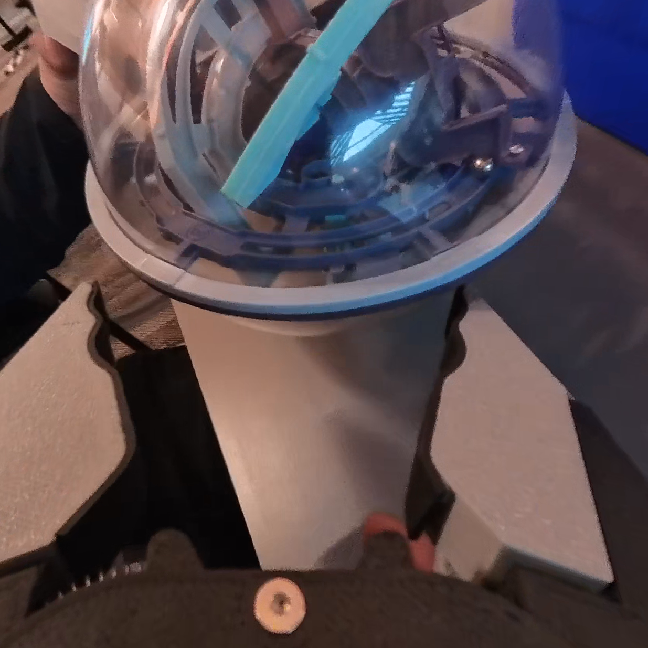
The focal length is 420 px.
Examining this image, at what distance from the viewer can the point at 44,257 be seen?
0.344 meters

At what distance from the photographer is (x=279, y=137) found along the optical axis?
92mm

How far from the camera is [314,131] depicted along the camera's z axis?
0.316ft

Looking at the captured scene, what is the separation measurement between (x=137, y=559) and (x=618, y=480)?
1.058 ft

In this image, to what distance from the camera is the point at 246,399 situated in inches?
7.98

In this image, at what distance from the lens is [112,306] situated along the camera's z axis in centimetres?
144.3

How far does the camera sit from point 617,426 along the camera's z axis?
153 millimetres

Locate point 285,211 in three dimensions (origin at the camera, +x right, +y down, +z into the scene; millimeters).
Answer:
(-10, -27, 101)

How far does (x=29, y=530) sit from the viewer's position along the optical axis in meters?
0.057

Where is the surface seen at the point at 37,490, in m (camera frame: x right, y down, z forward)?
(-0.045, 0.026, 0.062)

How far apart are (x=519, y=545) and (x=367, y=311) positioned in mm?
58

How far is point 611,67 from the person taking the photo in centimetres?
18.1

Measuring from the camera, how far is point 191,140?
99mm

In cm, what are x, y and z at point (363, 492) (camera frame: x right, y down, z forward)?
(1.3, 6.4, 16.7)
